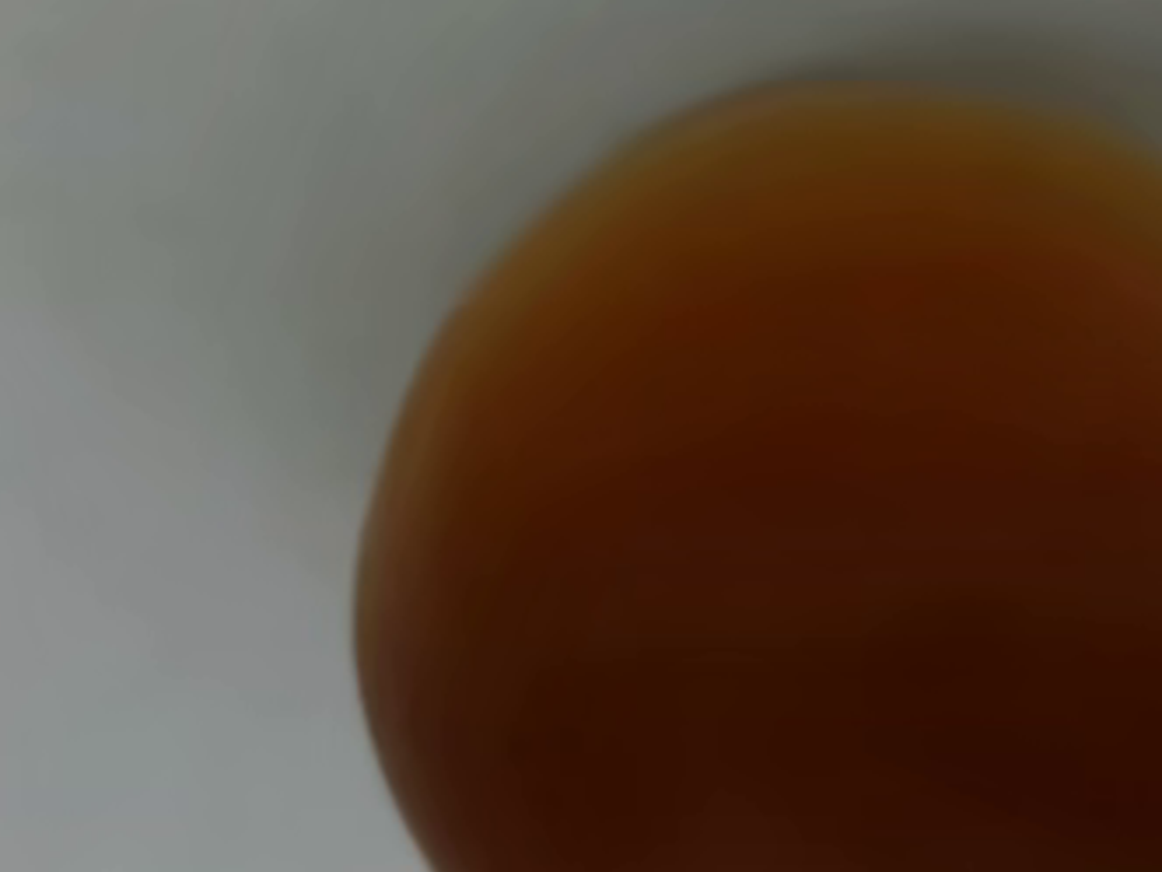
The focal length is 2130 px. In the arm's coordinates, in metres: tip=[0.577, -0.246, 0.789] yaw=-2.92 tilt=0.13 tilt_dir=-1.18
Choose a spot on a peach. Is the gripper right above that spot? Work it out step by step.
Peach: pixel (894, 583)
Where the gripper would land: (679, 633)
Offset right in the picture ~ 0.013 m
Offset up in the picture ~ 0.004 m
Picture right, in the arm's axes = (cos(yaw), sin(yaw)) = (cos(-2.92), sin(-2.92)) = (-0.976, -0.220)
Picture up, in the arm's axes = (-sin(yaw), cos(yaw)) = (0.220, -0.976)
Move = offset right * picture right + offset up * picture up = 0.013 * (-0.976, -0.220) + 0.004 * (0.220, -0.976) = (-0.012, -0.007) m
Target = tip + move = (0.577, -0.246) + (-0.012, -0.007) = (0.565, -0.253) m
Distance to move = sqrt((-0.012)**2 + (-0.007)**2) = 0.014 m
Lined up (within 0.02 m)? 0.014 < 0.02, so yes
